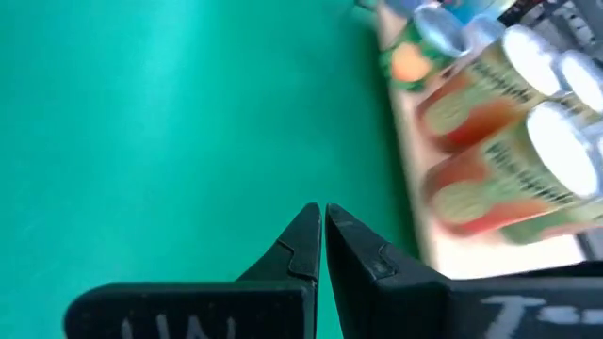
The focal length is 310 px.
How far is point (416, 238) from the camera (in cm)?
28.5
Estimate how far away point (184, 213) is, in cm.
21.6
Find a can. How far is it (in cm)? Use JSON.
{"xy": [526, 174], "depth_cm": 18.3}
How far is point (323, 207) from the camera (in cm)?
26.1
